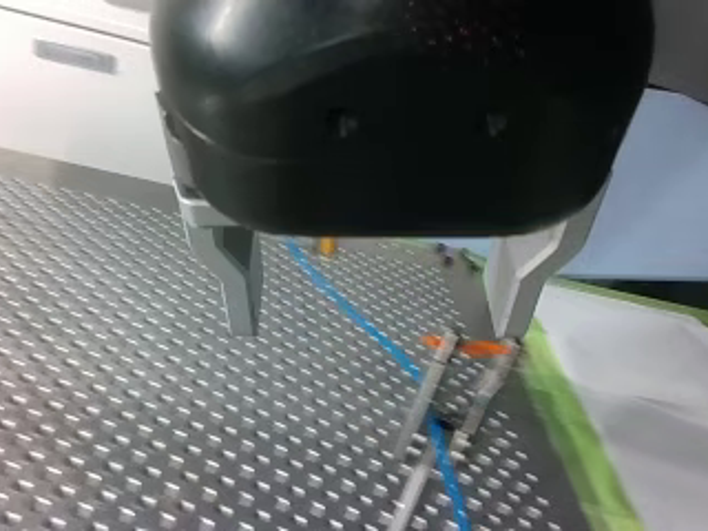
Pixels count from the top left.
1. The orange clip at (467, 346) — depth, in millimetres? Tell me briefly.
The estimated depth of the orange clip at (467, 346) from the camera is 243 millimetres.
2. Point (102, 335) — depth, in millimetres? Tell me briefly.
The estimated depth of point (102, 335) from the camera is 441 millimetres.
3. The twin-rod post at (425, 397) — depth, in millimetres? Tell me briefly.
The estimated depth of the twin-rod post at (425, 397) from the camera is 257 millimetres.
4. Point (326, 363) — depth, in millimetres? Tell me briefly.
The estimated depth of point (326, 363) from the camera is 486 millimetres.
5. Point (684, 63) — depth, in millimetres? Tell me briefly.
The estimated depth of point (684, 63) from the camera is 1109 millimetres.
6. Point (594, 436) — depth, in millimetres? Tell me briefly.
The estimated depth of point (594, 436) from the camera is 506 millimetres.
